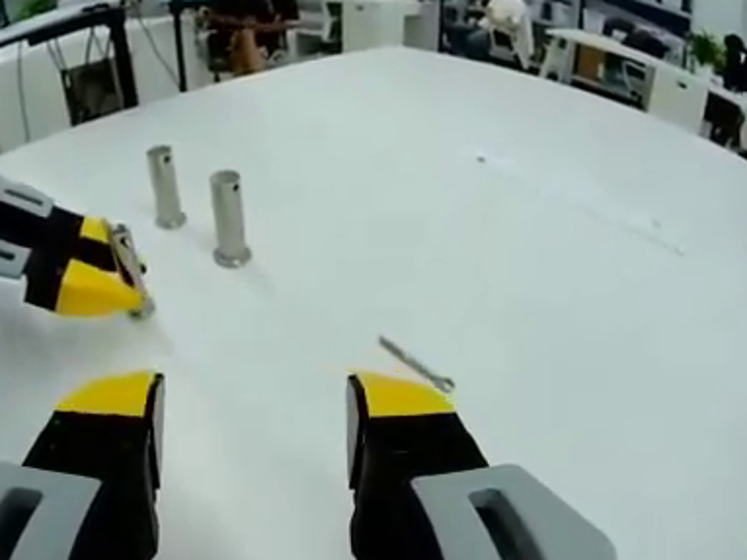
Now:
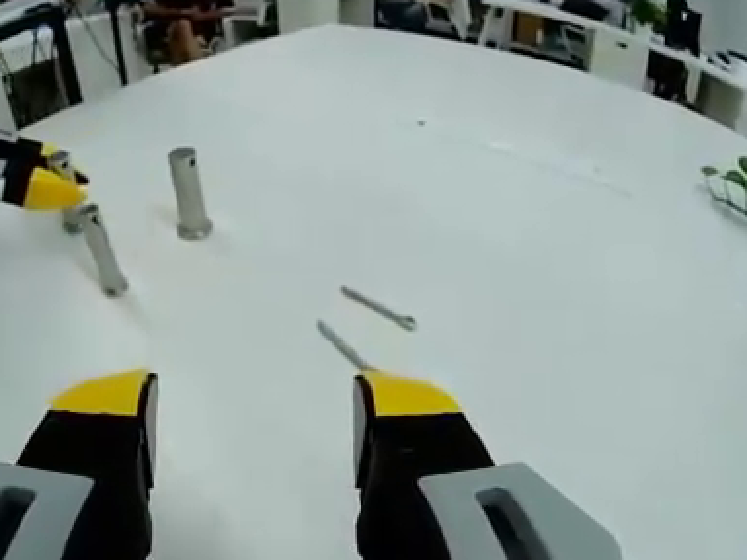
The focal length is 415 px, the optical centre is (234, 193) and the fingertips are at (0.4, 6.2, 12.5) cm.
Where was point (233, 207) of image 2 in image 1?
[274, 236]
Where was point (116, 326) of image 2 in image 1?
[139, 350]
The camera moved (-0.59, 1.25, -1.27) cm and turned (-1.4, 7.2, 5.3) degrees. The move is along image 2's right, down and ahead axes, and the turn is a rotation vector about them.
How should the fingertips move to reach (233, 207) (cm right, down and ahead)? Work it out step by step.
In image 1: (274, 236)
Lens distortion: small
With the camera's turn undone = (274, 236) rotated by (1.4, -7.2, -5.3) degrees = (225, 224)
Shift in y = 224 - 207 = 17 px
Pixels from centre = 224 - 193 = 31 px
Depth = (focal length * move down - pixels from centre * move ahead) / shift = (415 * 1.25 - 31 * (-1.27)) / 17 = (518.75 - (-39.37)) / 17 = 558.12 / 17 = 32.8 cm
Right of the camera = (x - centre x) * depth / focal length = (233 - 234) * 32.8 / 415 = -0.1 cm
Down from the camera = (y - centre y) * depth / focal length = (207 - 193) * 32.8 / 415 = 1.1 cm
From the fingertips = (right, down, depth) - fingertips = (-0.1, 1.1, 32.8) - (0.4, 6.2, 12.5) = (-0.5, -5.1, 20.3) cm
Between the fingers? no
